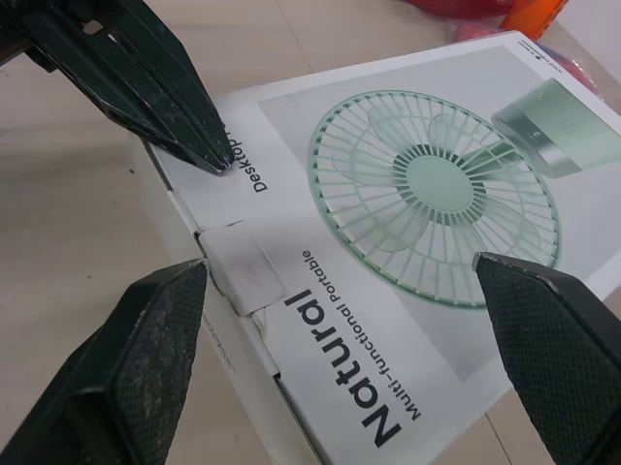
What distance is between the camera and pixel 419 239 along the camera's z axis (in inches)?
5.36

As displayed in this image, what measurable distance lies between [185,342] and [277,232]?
5.2 centimetres

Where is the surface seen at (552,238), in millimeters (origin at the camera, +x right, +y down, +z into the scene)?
(97, 3, 151)

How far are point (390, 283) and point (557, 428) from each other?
0.203 feet

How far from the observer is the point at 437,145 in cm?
16.5

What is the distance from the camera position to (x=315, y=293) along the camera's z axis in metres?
0.117

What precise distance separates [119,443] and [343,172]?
0.112 metres

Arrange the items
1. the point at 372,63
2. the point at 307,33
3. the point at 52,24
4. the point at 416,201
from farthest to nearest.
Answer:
the point at 307,33 > the point at 372,63 > the point at 416,201 > the point at 52,24

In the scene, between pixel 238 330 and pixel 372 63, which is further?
pixel 372 63

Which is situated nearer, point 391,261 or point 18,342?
point 391,261

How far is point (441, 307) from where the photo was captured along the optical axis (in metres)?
0.123

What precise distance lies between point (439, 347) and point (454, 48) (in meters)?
0.178

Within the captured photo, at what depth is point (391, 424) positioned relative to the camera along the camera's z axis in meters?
0.102

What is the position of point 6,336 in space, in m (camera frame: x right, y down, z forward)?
(-0.147, 0.050, 0.179)

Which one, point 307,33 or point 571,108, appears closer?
point 571,108

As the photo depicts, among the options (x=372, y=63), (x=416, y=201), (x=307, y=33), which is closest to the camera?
(x=416, y=201)

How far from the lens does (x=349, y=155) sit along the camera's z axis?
151mm

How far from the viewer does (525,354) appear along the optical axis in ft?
0.258

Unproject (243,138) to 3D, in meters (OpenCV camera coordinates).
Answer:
(-0.026, -0.036, 0.144)

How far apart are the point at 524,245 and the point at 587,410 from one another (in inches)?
3.69

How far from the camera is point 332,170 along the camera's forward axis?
145 millimetres

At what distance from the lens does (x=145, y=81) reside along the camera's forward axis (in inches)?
4.62
